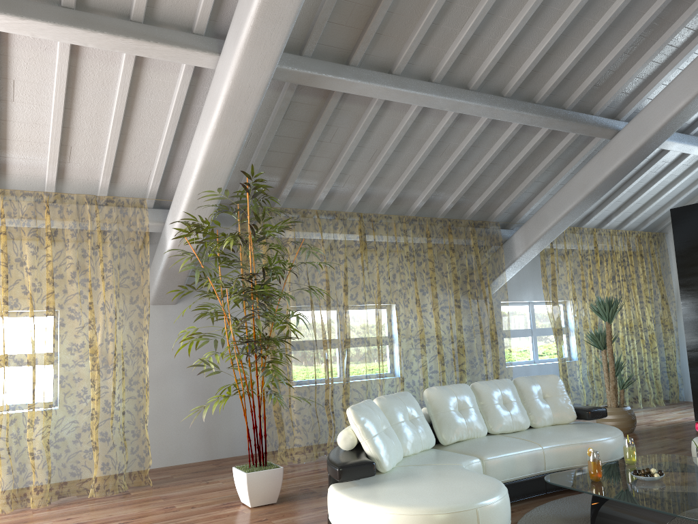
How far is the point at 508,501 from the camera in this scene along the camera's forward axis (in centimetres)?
321

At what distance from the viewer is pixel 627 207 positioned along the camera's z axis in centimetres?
849

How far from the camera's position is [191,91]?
483 cm

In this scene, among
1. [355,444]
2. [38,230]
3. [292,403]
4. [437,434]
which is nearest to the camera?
[355,444]

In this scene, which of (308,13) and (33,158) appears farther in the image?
(33,158)

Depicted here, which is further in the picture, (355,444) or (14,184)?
(14,184)

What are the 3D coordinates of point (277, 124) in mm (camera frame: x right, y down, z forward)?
(-626, -1207, 5313)

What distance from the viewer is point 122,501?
4.83 m

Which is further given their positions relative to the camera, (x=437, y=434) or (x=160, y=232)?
(x=160, y=232)

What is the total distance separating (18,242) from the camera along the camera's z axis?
1171cm

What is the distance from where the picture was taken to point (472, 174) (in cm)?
682

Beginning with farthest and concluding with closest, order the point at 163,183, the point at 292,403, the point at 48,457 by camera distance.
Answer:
the point at 48,457, the point at 292,403, the point at 163,183

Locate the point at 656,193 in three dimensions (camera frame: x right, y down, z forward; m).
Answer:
(4.31, -0.96, 8.49)

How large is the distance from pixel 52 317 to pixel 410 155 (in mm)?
14438

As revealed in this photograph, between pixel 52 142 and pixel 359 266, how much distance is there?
294 inches

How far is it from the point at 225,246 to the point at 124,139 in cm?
134

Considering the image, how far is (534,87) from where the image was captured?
591 centimetres

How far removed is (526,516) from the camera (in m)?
3.86

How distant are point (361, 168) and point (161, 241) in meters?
2.12

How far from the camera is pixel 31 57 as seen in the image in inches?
166

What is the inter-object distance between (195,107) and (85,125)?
873 mm

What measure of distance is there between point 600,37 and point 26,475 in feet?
36.8

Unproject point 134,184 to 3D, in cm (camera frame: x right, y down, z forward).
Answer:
(-197, -71, 556)
